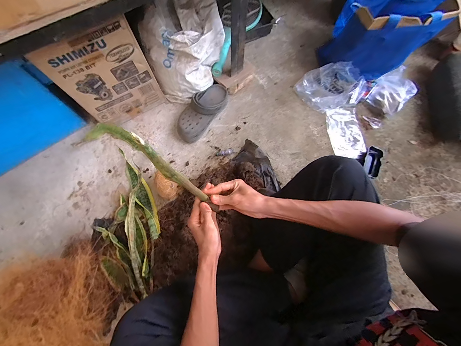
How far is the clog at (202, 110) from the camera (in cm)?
69.3
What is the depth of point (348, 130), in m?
0.709
